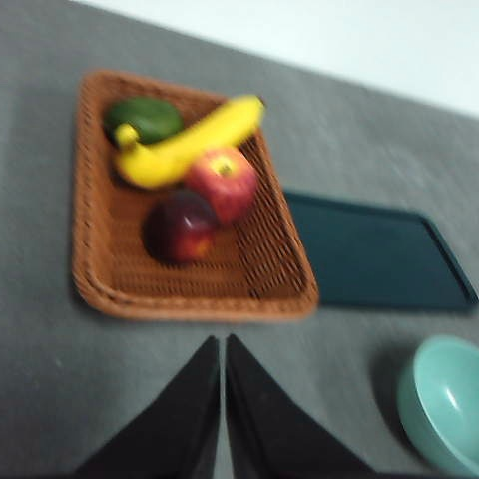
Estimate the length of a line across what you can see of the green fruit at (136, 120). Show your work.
Actual size ≈ 8.0 cm
Opposite edges: (103, 120), (183, 120)
Size in pixels = 183 − 103 = 80 px
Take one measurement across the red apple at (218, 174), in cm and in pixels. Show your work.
Actual size ≈ 6.5 cm
Opposite edges: (201, 157), (250, 207)
Size in pixels = √((250 − 201)² + (207 − 157)²) = 70 px
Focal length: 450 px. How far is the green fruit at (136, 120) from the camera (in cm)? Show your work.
Distance from the camera = focal length × actual size ÷ size in pixels = 450 × 8.0 ÷ 80 = 45.0 cm
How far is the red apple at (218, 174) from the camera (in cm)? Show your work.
Distance from the camera = focal length × actual size ÷ size in pixels = 450 × 6.5 ÷ 70 = 41.8 cm
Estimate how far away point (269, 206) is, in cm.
44.1
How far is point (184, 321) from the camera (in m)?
0.384
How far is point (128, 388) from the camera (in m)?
0.332
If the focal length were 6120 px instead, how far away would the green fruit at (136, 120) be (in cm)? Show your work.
Distance from the camera = focal length × actual size ÷ size in pixels = 6120 × 8.0 ÷ 80 = 612.0 cm
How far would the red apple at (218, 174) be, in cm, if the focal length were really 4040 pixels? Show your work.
Distance from the camera = focal length × actual size ÷ size in pixels = 4040 × 6.5 ÷ 70 = 375.1 cm
